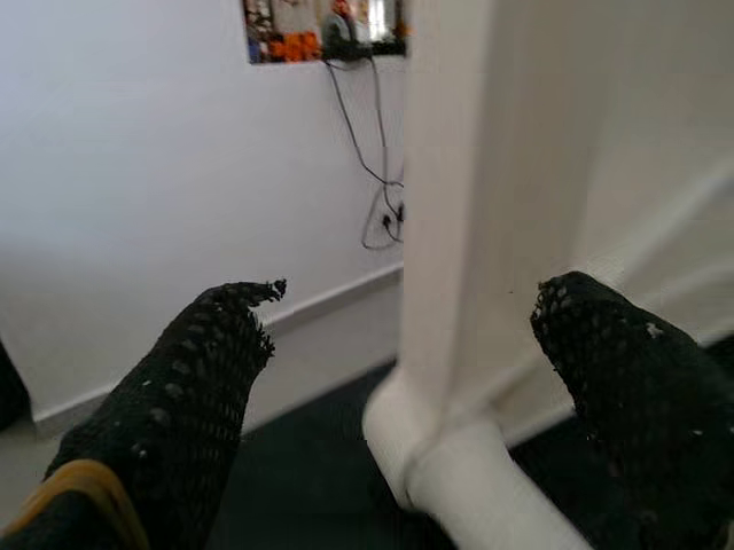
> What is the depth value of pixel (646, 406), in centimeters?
6.9
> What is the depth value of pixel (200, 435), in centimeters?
6.8
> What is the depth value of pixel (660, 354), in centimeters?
7.1
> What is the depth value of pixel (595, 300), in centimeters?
8.5
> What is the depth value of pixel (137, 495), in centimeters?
5.7
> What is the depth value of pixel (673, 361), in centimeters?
6.9
